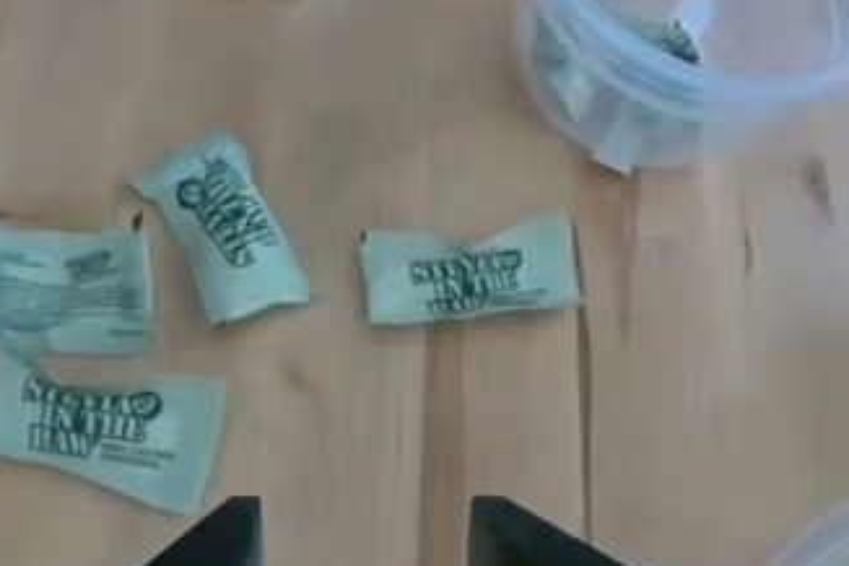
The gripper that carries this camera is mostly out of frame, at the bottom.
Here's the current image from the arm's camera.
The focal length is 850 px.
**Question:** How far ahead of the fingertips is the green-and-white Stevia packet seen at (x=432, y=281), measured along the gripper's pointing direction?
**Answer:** Close to 0.132 m.

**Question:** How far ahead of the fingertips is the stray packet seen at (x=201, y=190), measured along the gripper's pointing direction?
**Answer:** Close to 0.139 m.

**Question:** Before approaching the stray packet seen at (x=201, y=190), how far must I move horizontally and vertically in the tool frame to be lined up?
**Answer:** It's 0.039 m left and 0.028 m up.

